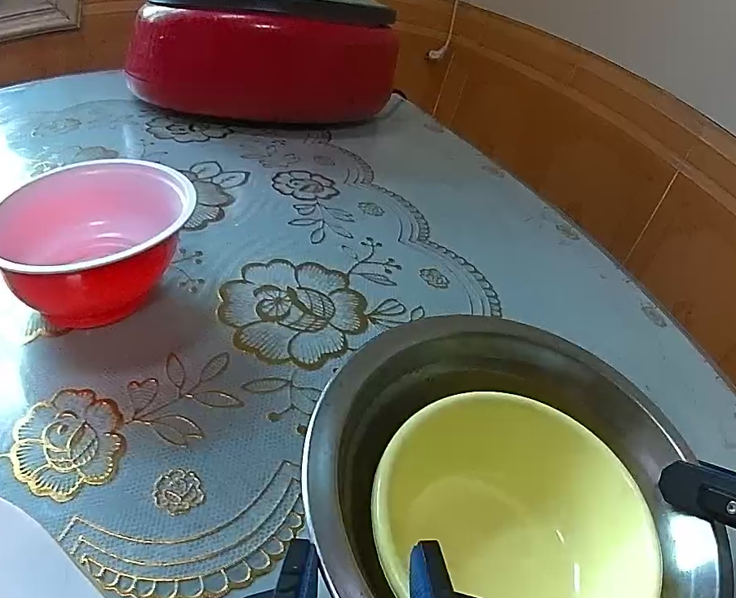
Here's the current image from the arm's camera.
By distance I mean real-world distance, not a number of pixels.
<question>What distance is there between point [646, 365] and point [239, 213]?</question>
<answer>approx 321mm</answer>
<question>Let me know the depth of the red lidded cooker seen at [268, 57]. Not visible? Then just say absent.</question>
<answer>460mm from the camera.</answer>
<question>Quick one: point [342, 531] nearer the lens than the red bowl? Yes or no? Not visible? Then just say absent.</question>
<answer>yes</answer>
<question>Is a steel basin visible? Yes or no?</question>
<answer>yes</answer>
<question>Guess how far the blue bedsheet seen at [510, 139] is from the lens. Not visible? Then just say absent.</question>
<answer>absent</answer>
